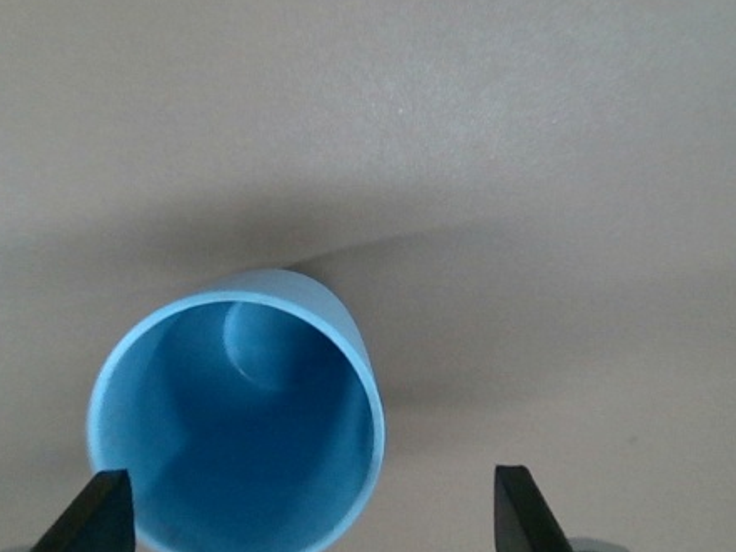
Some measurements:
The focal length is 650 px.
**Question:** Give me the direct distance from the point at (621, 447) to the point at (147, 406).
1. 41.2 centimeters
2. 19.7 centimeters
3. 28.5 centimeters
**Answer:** 2.

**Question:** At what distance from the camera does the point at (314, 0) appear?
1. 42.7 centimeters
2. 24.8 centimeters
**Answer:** 2.

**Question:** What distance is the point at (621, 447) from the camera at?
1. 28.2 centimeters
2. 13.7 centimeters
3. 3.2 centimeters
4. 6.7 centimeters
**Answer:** 1.

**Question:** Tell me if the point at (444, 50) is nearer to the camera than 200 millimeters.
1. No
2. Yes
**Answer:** 1.

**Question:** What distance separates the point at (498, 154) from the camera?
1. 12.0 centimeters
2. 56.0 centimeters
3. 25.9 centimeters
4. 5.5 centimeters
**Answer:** 3.

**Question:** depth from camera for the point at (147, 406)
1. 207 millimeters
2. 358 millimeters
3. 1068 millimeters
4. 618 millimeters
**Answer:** 1.

